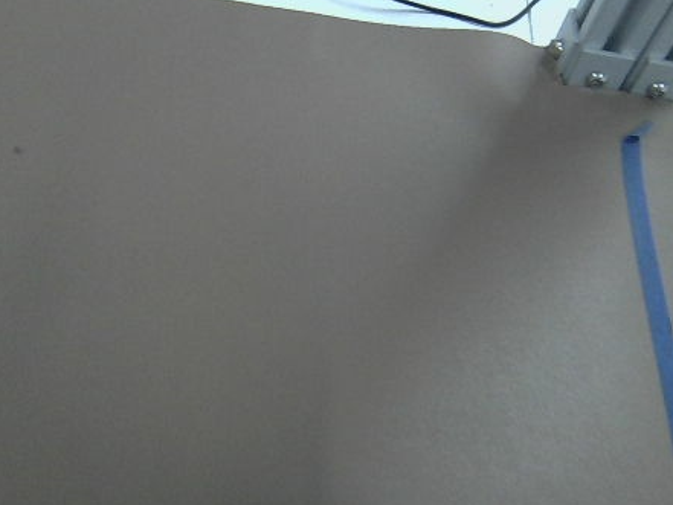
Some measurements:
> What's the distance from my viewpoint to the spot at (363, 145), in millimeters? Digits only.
333
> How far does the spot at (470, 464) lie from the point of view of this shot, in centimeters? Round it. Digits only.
25
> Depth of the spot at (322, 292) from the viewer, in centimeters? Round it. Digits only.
29
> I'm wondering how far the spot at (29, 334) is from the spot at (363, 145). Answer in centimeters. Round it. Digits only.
17
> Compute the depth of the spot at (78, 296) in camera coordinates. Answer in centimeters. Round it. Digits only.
27
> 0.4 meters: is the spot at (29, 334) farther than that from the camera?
no
